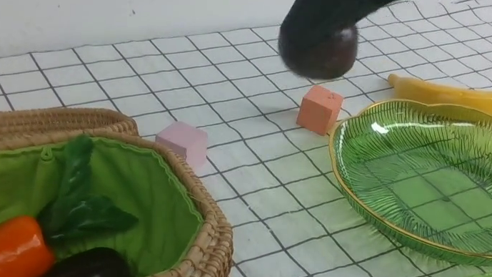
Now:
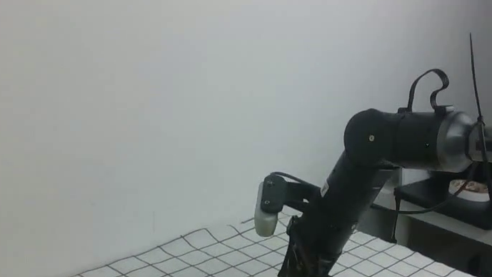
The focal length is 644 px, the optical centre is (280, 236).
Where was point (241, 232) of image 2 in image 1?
[450, 12]
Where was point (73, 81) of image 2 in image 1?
out of view
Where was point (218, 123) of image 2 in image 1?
out of view
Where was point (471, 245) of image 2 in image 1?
out of view
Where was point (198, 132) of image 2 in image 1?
out of view
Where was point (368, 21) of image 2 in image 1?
out of view
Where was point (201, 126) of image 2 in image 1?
out of view
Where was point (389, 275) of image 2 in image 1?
out of view
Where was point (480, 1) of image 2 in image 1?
out of view
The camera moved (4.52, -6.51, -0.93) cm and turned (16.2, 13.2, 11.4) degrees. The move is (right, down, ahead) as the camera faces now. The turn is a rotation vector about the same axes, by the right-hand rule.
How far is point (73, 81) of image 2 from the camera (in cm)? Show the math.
Same point in image 1: out of view, so can't triangulate
Estimated depth ≈ 81.3 cm
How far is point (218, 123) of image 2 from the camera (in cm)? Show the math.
Same point in image 1: out of view, so can't triangulate
Estimated depth ≈ 102.5 cm
